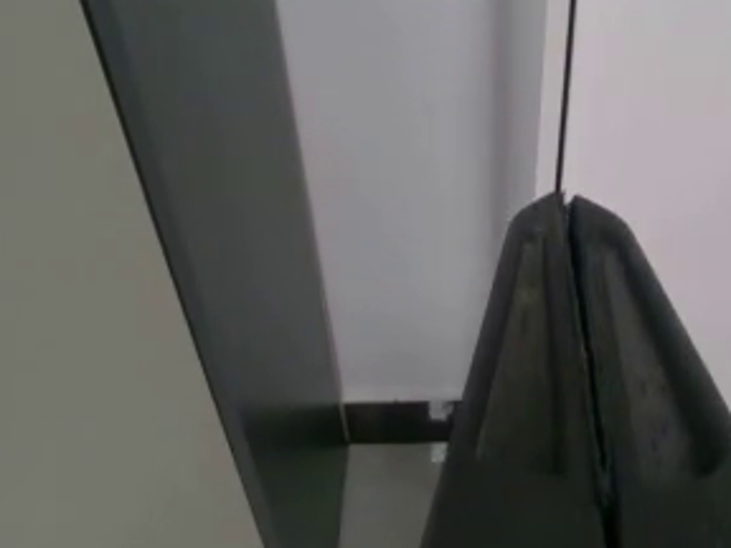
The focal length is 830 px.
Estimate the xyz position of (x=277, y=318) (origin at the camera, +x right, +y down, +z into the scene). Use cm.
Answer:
(-4.2, 2.2, 42.9)

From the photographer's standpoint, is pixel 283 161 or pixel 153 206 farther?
pixel 283 161

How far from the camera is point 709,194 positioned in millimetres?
267

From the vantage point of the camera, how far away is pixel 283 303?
44.4 centimetres

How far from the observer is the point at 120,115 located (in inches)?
10.26

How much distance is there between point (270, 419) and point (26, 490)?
4.35 inches

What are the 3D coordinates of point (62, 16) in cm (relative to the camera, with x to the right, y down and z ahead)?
(-8.1, -7.0, 23.9)

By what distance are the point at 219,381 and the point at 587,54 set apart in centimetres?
19.0

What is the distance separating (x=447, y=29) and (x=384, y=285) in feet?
0.647

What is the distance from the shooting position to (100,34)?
24.3cm

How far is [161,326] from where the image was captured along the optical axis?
320 millimetres

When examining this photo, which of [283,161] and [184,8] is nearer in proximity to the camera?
[184,8]

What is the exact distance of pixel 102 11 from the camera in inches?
9.39

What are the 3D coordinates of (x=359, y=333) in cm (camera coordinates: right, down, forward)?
(-0.3, 4.3, 61.0)

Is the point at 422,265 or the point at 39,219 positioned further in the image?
the point at 422,265

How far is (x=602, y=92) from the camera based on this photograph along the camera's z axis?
24.6 cm

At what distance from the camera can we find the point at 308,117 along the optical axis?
484mm

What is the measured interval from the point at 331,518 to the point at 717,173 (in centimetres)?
41.0

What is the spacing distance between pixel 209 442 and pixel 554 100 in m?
0.211

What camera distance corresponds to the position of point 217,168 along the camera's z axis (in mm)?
336

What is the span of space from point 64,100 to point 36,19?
25mm

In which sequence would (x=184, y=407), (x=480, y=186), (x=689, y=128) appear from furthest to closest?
(x=480, y=186) → (x=184, y=407) → (x=689, y=128)

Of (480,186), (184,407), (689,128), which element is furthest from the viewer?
(480,186)
